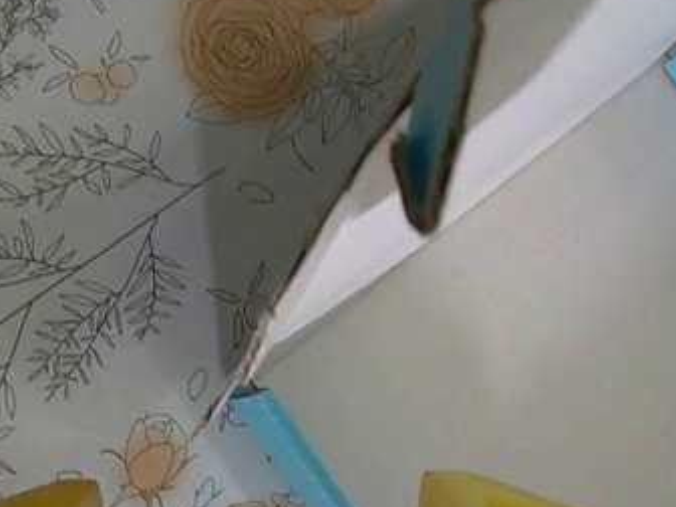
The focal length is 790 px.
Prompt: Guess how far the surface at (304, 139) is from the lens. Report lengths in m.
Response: That's 0.229 m.

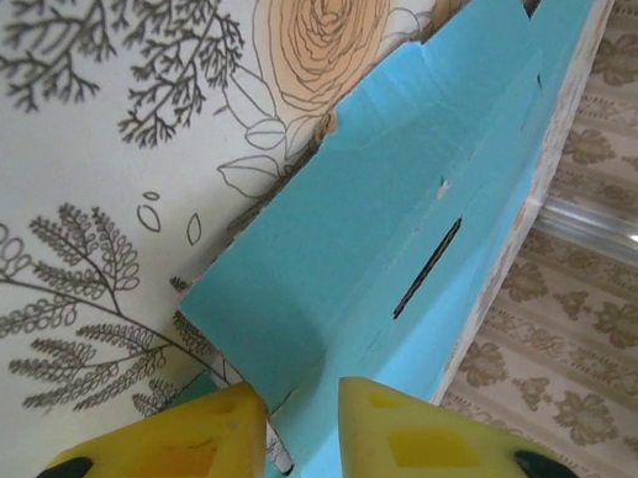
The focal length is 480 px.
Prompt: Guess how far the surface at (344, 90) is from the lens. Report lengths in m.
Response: That's 0.099 m.

